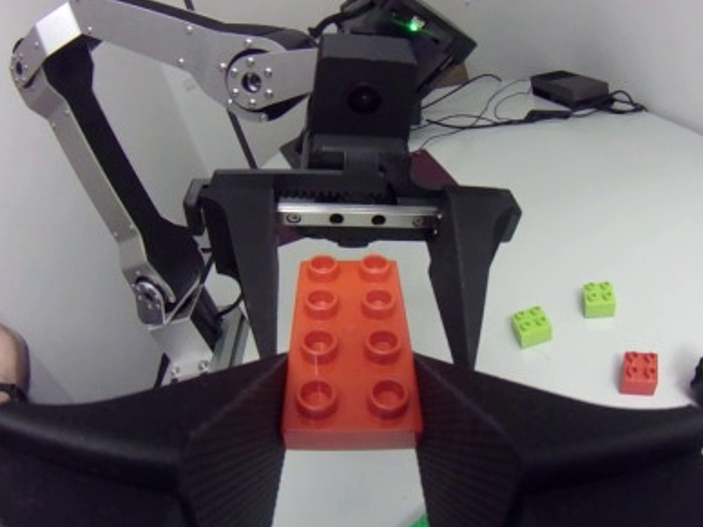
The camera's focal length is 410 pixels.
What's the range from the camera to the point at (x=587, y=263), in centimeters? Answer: About 41.8 cm
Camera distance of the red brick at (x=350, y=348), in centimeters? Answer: About 10.4 cm
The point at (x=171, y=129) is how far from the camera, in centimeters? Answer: About 238.0 cm
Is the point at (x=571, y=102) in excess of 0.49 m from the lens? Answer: Yes
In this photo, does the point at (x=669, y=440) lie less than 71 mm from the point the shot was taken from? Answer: Yes
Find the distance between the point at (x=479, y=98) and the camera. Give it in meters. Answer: About 1.151 m
